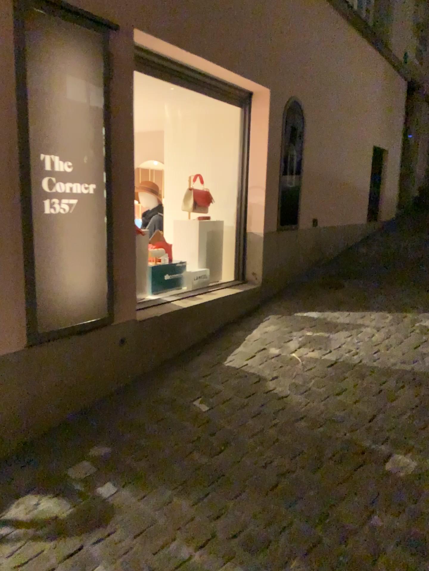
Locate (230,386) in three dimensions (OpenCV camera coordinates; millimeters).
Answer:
(87, 565, 2492)

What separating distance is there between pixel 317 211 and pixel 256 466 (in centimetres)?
314

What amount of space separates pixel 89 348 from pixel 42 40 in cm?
137

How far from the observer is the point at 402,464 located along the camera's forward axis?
1.83 m

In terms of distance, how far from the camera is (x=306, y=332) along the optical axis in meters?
3.15

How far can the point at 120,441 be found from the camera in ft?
6.70

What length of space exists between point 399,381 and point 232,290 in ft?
4.49

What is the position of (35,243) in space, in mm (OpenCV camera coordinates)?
(-748, -152, 1981)

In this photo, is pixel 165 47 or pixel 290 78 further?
pixel 290 78

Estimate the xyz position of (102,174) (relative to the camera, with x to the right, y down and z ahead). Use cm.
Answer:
(-53, -51, 227)

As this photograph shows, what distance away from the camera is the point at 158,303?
2924mm

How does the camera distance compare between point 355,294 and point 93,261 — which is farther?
point 355,294

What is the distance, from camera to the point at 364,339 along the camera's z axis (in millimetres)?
2986

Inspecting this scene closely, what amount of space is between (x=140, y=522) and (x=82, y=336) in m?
0.95

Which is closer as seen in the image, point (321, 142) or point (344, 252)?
point (321, 142)

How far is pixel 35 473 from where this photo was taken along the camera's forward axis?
1.87m

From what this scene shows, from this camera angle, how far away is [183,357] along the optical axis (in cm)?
286

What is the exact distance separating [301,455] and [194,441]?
0.45 m

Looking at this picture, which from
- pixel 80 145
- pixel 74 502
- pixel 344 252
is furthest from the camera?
pixel 344 252

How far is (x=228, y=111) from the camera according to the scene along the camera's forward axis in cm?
375

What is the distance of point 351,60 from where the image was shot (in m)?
4.88

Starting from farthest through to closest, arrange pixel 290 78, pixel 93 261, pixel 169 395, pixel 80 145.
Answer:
pixel 290 78 > pixel 169 395 > pixel 93 261 > pixel 80 145

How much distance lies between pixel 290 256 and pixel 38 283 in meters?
2.62
